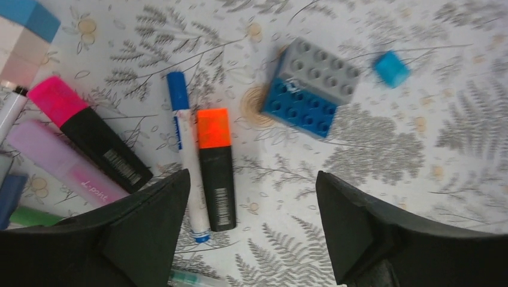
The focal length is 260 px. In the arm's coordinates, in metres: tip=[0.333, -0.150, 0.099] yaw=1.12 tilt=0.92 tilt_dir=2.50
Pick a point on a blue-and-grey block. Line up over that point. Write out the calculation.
Blue-and-grey block: pixel (25, 12)
Where the gripper would land: (231, 169)
Offset right in the picture ≈ -0.144 m
Offset up in the picture ≈ 0.108 m
Picture right, in the arm's axes = (cos(yaw), sin(yaw)) = (cos(1.12), sin(1.12)) = (0.436, 0.900)
Picture up, in the arm's axes = (-sin(yaw), cos(yaw)) = (-0.900, 0.436)
Move = offset right × picture right + offset up × picture up = -0.144 × (0.436, 0.900) + 0.108 × (-0.900, 0.436) = (-0.160, -0.083) m
Target = tip + move = (0.333, -0.150) + (-0.160, -0.083) = (0.173, -0.233) m
Length of the move = √((-0.160)² + (-0.083)²) = 0.180 m
Already lined up (within 0.02 m)? 0.180 ≥ 0.02, so no
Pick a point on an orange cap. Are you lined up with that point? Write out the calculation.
Orange cap: pixel (214, 136)
Where the gripper would land: (231, 169)
Offset right in the picture ≈ -0.016 m
Offset up in the picture ≈ 0.028 m
Picture right, in the arm's axes = (cos(yaw), sin(yaw)) = (cos(1.12), sin(1.12)) = (0.436, 0.900)
Picture up, in the arm's axes = (-sin(yaw), cos(yaw)) = (-0.900, 0.436)
Move = offset right × picture right + offset up × picture up = -0.016 × (0.436, 0.900) + 0.028 × (-0.900, 0.436) = (-0.032, -0.002) m
Target = tip + move = (0.333, -0.150) + (-0.032, -0.002) = (0.301, -0.152) m
Length of the move = √((-0.032)² + (-0.002)²) = 0.032 m
Lined up (within 0.02 m)? 0.032 ≥ 0.02, so no
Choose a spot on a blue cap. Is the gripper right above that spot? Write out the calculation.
Blue cap: pixel (177, 85)
Where the gripper would land: (231, 169)
Offset right in the picture ≈ -0.046 m
Offset up in the picture ≈ 0.069 m
Picture right, in the arm's axes = (cos(yaw), sin(yaw)) = (cos(1.12), sin(1.12)) = (0.436, 0.900)
Picture up, in the arm's axes = (-sin(yaw), cos(yaw)) = (-0.900, 0.436)
Move = offset right × picture right + offset up × picture up = -0.046 × (0.436, 0.900) + 0.069 × (-0.900, 0.436) = (-0.082, -0.011) m
Target = tip + move = (0.333, -0.150) + (-0.082, -0.011) = (0.251, -0.161) m
Length of the move = √((-0.082)² + (-0.011)²) = 0.083 m
Lined up (within 0.02 m)? 0.083 ≥ 0.02, so no
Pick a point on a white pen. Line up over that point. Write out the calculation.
White pen: pixel (182, 113)
Where the gripper would land: (231, 169)
Offset right in the picture ≈ -0.041 m
Offset up in the picture ≈ 0.047 m
Picture right, in the arm's axes = (cos(yaw), sin(yaw)) = (cos(1.12), sin(1.12)) = (0.436, 0.900)
Picture up, in the arm's axes = (-sin(yaw), cos(yaw)) = (-0.900, 0.436)
Move = offset right × picture right + offset up × picture up = -0.041 × (0.436, 0.900) + 0.047 × (-0.900, 0.436) = (-0.060, -0.016) m
Target = tip + move = (0.333, -0.150) + (-0.060, -0.016) = (0.273, -0.166) m
Length of the move = √((-0.060)² + (-0.016)²) = 0.062 m
Already lined up (within 0.02 m)? 0.062 ≥ 0.02, so no
